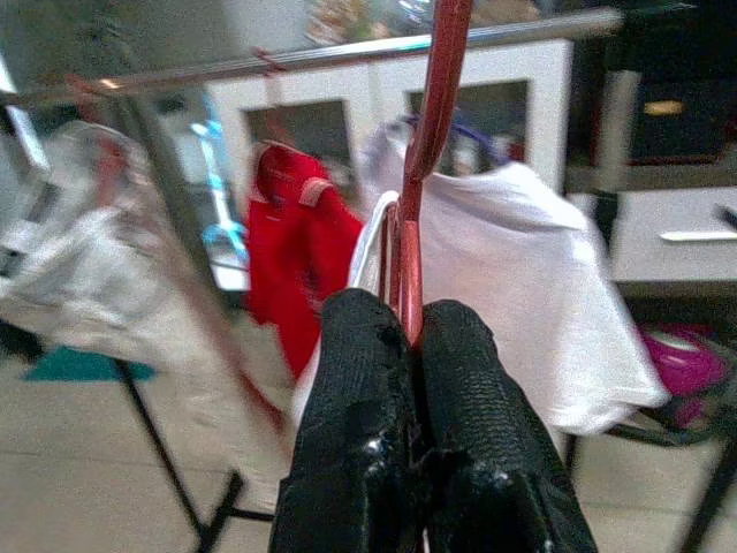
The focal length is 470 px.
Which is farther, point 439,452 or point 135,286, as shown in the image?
point 135,286

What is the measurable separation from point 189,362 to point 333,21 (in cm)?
76.9

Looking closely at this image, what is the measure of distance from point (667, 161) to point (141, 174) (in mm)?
929

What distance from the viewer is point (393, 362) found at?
0.226ft

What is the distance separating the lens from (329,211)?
401 millimetres

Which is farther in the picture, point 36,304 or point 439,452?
point 36,304

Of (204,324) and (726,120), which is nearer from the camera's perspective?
(204,324)

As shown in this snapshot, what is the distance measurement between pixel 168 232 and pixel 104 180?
87 millimetres

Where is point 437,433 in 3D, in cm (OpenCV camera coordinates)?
(0.9, 2.2, 6.3)

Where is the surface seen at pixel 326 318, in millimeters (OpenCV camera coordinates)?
(-8, 8, 86)

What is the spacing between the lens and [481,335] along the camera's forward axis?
0.257 feet

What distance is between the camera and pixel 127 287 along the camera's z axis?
41.6 centimetres

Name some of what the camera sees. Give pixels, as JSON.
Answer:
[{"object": "hanger", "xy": [419, 172]}]

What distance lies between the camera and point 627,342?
0.362 meters

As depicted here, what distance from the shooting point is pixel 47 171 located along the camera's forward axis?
1.724 ft

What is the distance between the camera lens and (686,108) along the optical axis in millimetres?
855

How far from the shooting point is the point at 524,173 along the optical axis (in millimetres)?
381

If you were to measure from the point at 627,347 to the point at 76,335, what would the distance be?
1.682ft
